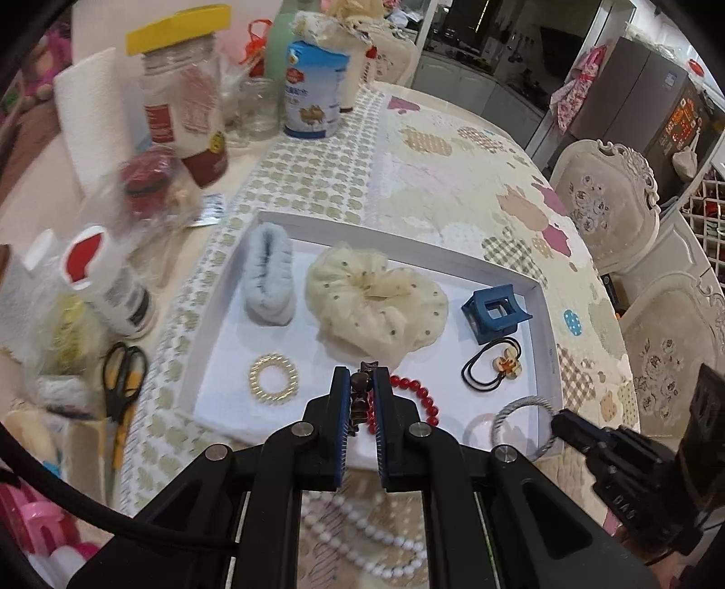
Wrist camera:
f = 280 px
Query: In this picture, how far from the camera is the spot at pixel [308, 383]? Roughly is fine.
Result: That's 22 cm.
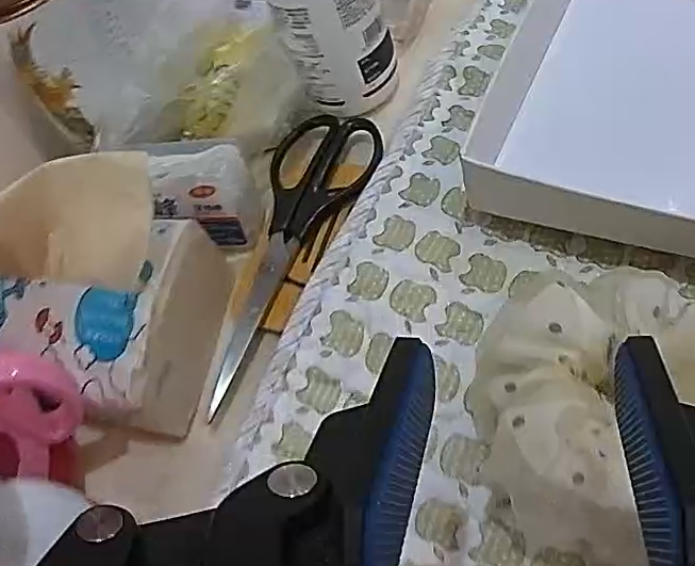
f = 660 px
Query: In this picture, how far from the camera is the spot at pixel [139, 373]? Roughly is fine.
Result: That's 26 cm.
